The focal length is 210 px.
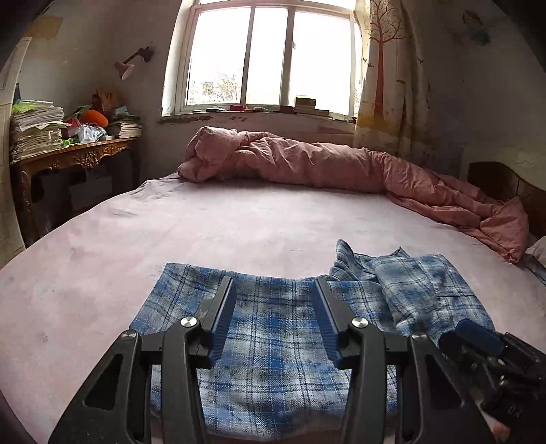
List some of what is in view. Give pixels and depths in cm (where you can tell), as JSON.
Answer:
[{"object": "pink sheet", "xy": [205, 225], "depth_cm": 45.5}, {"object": "carved wooden table", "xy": [68, 161]}, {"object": "rolled pink duvet", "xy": [324, 164], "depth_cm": 86.0}]

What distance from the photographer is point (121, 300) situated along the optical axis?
0.215 m

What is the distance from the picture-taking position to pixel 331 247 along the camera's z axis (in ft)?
1.361

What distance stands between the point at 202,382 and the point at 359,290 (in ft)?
0.650

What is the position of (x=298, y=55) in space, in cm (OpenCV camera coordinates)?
(18.9, -118.0, 105.5)

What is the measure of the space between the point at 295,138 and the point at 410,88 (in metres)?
0.796

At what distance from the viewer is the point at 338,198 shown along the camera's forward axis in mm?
768

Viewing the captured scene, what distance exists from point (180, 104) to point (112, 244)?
132.3cm

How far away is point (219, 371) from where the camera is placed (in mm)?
144

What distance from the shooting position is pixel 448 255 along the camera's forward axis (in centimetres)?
40.1

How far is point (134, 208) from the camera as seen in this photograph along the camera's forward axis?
20.19 inches

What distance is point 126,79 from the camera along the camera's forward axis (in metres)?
0.951

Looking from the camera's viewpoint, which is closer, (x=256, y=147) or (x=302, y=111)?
(x=256, y=147)

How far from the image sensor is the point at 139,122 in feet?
3.544

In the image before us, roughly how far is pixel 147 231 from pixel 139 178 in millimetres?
1108

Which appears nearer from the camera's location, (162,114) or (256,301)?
(256,301)

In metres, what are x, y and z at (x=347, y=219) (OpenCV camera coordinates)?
(0.219, -0.025, 0.568)
